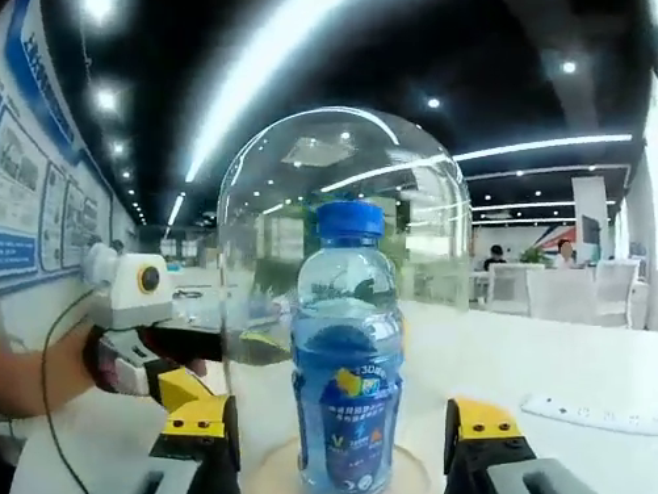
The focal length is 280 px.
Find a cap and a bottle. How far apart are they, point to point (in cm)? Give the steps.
Cap: at (339, 218), depth ≈ 15.0 cm
Bottle: at (348, 317), depth ≈ 14.1 cm
Gap across the image ≈ 5.2 cm
Depth gap = 15.0 - 14.1 = 0.9 cm
Total distance = √(gap across the image² + depth gap²) = √(5.2² + 0.9²) = 5.3 cm
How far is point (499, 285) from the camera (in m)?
1.89
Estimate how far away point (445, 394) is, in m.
0.35
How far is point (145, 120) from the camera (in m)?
2.63
